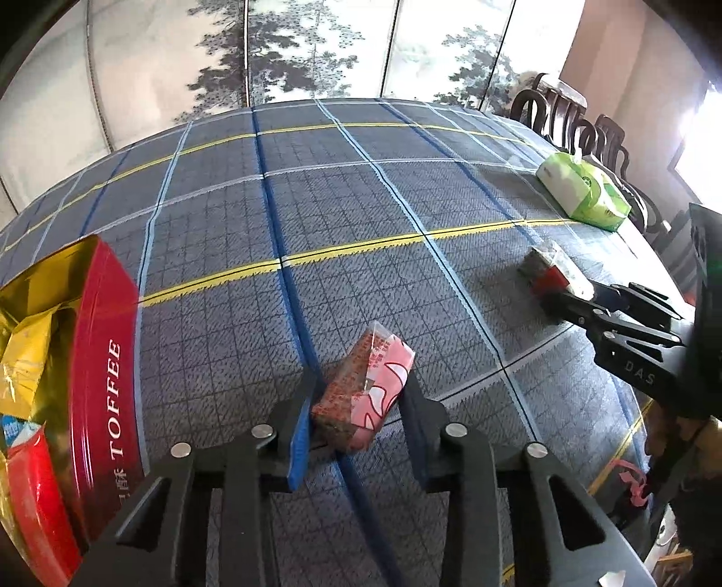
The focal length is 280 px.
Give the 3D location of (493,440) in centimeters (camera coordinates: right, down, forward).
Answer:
(7.0, 7.0, 12.2)

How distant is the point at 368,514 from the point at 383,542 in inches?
0.65

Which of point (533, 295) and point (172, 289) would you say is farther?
point (533, 295)

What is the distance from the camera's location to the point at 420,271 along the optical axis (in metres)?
0.176

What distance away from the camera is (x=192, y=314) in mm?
140

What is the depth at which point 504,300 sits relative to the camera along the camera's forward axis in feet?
0.568

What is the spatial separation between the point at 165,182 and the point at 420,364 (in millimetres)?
285

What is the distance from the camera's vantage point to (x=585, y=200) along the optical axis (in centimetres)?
23.4

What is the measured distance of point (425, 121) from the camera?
1.149ft

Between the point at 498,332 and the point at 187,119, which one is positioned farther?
the point at 187,119

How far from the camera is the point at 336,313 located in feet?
0.499

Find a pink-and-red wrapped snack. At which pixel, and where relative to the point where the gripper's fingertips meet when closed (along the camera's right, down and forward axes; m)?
(365,393), offset (0.002, -0.004, -0.033)

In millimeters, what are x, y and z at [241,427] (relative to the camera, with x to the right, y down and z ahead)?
(-55, 56, 112)

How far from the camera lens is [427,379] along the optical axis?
0.137 metres

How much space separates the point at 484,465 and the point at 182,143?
1.368 ft

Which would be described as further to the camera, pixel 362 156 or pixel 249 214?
pixel 362 156

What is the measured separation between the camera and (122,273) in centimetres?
12.5

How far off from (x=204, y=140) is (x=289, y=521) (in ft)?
1.258
